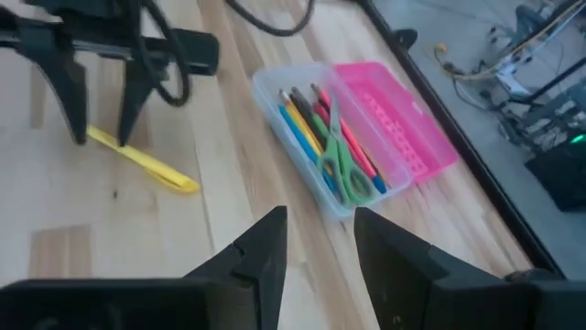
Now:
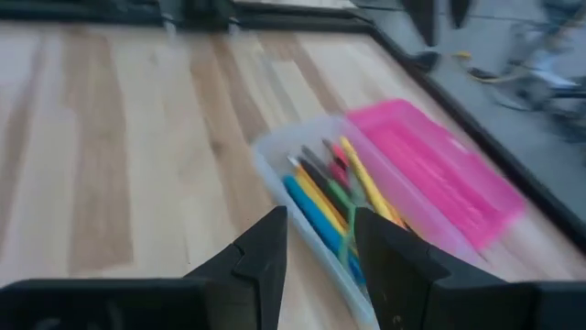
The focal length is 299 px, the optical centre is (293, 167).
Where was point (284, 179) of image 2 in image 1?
[276, 107]
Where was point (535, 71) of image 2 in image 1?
[499, 75]
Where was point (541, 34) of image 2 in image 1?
[511, 41]
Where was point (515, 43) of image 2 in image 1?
[489, 46]
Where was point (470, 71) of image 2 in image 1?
[444, 65]
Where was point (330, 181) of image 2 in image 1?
[314, 116]
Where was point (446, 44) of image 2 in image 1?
[427, 34]
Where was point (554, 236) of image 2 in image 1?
[474, 186]
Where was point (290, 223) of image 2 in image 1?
[278, 141]
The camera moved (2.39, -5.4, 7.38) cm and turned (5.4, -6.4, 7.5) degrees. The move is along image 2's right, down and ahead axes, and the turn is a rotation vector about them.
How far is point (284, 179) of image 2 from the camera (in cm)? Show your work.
In image 1: (276, 107)
Lens distortion: small
Without the rotation = (276, 107) rotated by (-5.4, 6.4, -7.5) degrees = (304, 136)
Disparity in y = 136 - 179 = -43 px
Pixels from centre = 136 - 167 = -31 px
Depth = (focal length * move down - pixels from centre * move ahead) / disparity = (299 * (-5.4) - (-31) * 7.38) / (-43) = (-1614.6 - (-228.78)) / (-43) = -1385.82 / (-43) = 32.2 cm
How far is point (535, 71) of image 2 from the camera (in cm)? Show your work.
In image 1: (499, 75)
Lens distortion: small
Without the rotation = (499, 75) rotated by (-5.4, 6.4, -7.5) degrees = (532, 69)
Disparity in x = 532 - 535 = -3 px, too small to triangulate
Depth ≈ 276.2 cm
